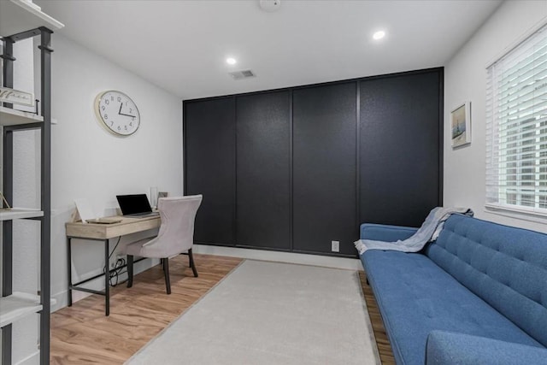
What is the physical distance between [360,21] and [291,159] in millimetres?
1750

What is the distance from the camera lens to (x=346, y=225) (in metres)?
3.10

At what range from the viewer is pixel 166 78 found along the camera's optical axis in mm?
3037

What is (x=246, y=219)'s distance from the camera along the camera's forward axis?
3.52 meters

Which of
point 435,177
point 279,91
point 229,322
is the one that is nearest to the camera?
point 229,322

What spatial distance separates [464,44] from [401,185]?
4.94 feet

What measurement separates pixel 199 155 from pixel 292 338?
2.88 metres

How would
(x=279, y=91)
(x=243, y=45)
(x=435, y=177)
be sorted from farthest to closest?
1. (x=279, y=91)
2. (x=435, y=177)
3. (x=243, y=45)

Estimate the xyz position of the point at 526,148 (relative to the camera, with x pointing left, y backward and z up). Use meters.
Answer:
(-1.67, -1.59, 0.23)

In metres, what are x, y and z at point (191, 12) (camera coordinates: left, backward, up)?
(0.63, -1.84, 1.31)

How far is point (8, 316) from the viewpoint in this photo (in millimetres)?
1045

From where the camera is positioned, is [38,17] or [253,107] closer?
[38,17]

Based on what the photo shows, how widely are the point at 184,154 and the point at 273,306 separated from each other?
2705 mm

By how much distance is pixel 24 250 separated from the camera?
138 cm

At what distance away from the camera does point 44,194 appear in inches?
46.5

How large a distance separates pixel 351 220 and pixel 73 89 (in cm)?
330

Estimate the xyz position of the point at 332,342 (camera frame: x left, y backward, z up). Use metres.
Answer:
(-0.42, -1.68, -1.12)

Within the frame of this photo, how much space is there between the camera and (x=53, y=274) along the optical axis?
210 cm

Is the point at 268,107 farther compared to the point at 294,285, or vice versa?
the point at 268,107

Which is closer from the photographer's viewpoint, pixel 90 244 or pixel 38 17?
pixel 38 17

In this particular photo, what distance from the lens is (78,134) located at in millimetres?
2312

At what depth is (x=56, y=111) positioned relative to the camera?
2135mm

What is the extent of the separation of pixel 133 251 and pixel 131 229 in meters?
0.30
